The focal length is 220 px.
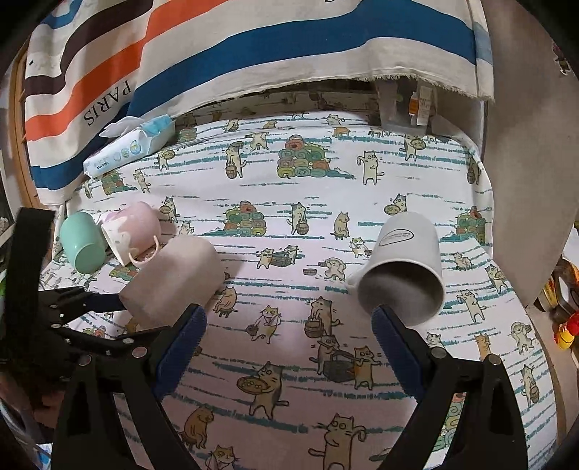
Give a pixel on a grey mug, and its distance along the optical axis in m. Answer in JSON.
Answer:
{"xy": [405, 271], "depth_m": 0.240}

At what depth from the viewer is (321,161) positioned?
29.8 centimetres

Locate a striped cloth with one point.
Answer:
(217, 47)

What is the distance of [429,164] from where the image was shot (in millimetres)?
276

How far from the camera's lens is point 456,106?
0.841 ft

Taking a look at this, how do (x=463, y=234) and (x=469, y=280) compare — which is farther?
(x=463, y=234)

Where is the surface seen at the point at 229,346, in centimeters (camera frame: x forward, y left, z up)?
(18.9, 5.6, -9.7)

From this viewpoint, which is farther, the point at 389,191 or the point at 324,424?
the point at 389,191

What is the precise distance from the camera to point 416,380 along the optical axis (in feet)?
0.20

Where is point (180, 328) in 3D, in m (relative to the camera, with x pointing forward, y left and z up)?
(0.085, 0.048, -0.037)

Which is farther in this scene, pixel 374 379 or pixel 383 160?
pixel 383 160

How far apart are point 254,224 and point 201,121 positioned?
28.1cm

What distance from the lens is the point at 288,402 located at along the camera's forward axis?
141 millimetres

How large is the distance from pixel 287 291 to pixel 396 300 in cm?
12.2

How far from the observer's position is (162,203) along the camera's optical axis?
36.4 cm

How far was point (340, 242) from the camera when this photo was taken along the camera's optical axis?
0.32 metres

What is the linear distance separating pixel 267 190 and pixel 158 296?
21.7 centimetres

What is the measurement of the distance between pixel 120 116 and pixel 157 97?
0.391 ft

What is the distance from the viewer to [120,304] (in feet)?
0.59
